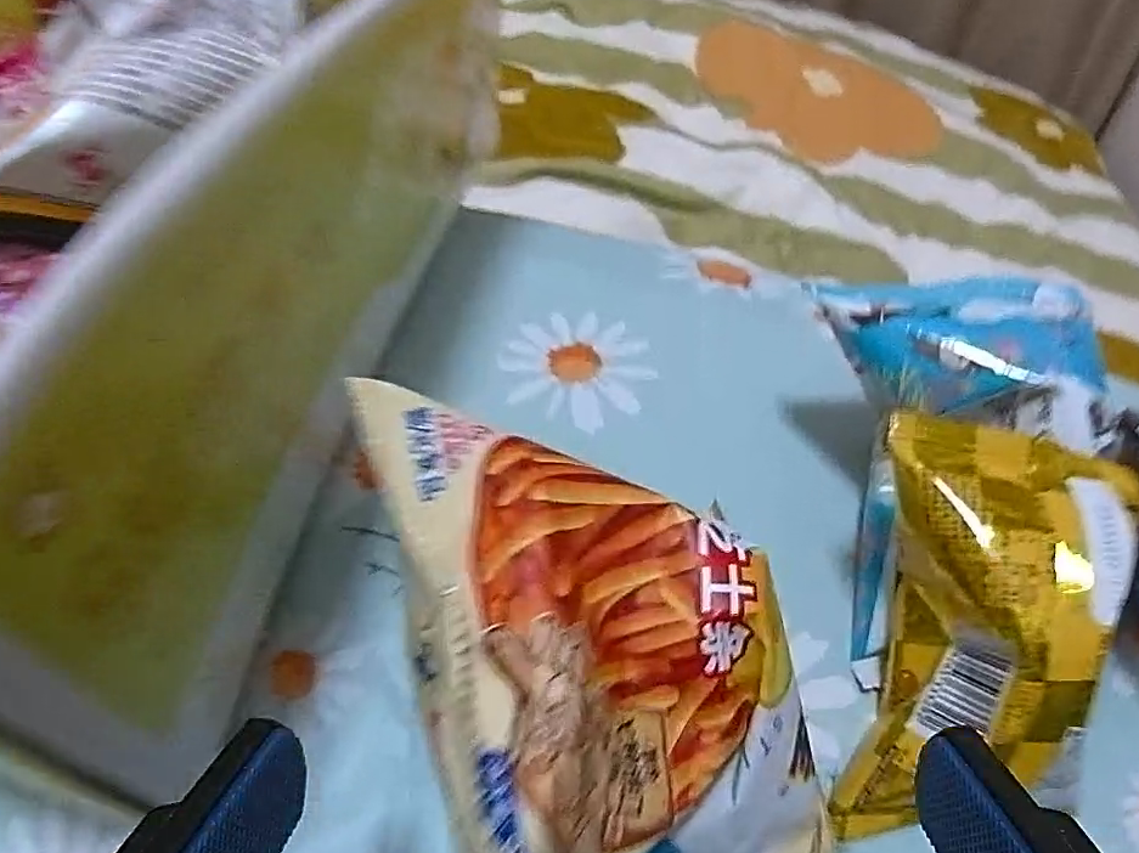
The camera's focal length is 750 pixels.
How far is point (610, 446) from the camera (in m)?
0.242
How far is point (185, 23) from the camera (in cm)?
12.6
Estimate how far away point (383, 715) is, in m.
0.188
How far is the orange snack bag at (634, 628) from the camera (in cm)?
14.6
